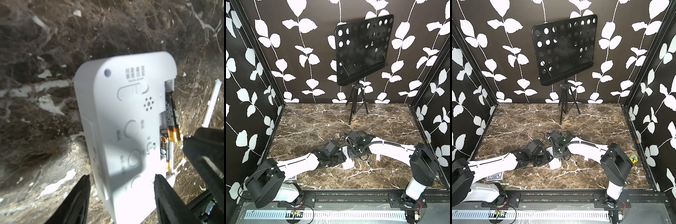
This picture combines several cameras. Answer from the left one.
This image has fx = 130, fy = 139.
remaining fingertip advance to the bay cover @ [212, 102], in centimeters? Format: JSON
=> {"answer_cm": 17.2}
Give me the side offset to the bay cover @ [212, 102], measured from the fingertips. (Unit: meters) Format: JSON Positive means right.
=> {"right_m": 0.190}
